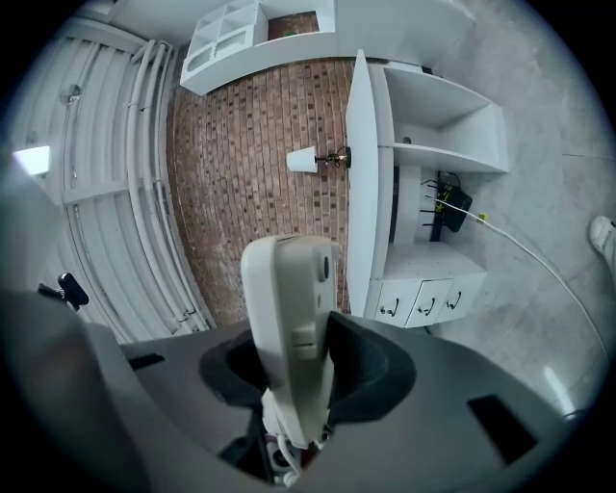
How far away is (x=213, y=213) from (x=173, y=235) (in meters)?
0.640

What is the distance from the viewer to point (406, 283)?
1.770ft

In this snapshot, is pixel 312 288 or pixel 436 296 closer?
pixel 312 288

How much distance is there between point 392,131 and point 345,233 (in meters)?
0.749

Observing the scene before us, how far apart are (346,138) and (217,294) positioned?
1979 mm

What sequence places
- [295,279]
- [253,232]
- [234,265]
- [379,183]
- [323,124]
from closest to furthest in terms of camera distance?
[295,279], [379,183], [323,124], [253,232], [234,265]

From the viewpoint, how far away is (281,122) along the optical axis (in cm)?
83.4

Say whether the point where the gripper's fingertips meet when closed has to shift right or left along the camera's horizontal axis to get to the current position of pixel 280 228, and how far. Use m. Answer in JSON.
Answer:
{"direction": "left", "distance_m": 0.212}

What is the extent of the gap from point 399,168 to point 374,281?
2.236ft

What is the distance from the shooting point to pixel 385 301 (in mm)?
585

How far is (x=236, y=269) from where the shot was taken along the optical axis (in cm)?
132.1

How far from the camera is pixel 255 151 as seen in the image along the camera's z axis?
0.929m

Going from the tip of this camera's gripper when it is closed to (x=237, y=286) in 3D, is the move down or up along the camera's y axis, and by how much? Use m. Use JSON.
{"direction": "down", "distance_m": 0.379}

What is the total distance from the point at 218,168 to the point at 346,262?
129.5 cm

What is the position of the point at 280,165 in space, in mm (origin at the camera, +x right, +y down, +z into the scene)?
(-200, -567, 945)

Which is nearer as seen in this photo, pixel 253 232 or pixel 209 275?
pixel 253 232

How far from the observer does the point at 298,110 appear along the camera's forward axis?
78.8 centimetres

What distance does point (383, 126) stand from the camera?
1.148ft

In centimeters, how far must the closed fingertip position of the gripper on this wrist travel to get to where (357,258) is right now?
64.7

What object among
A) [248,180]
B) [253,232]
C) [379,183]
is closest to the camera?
[379,183]

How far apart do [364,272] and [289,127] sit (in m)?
1.028

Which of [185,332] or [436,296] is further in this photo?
[185,332]

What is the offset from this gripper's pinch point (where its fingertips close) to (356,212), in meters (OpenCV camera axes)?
(0.247, -0.218, 0.595)

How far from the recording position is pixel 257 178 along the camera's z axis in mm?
1000

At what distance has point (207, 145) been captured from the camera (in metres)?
0.944

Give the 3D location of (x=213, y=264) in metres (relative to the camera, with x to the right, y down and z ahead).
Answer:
(-0.998, 0.200, 1.356)

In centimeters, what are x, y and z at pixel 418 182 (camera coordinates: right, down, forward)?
(66.8, -38.4, 72.7)
